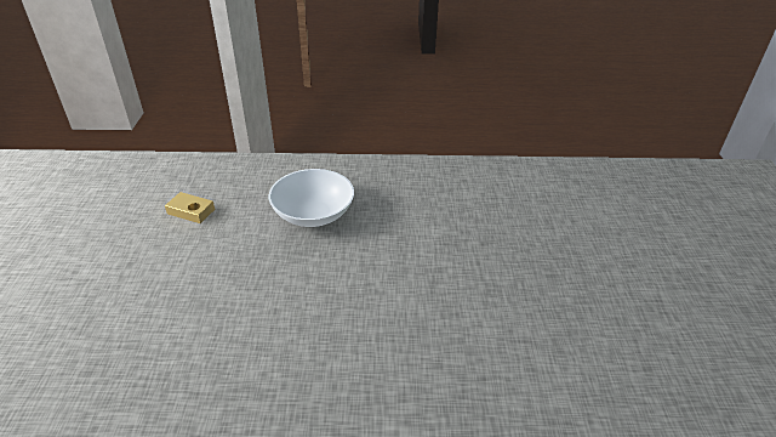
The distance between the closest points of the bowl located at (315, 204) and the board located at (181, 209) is 10.0 centimetres.
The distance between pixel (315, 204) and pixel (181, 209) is 21.8 centimetres.
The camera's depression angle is 39 degrees.
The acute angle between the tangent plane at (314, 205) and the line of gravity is 90 degrees.
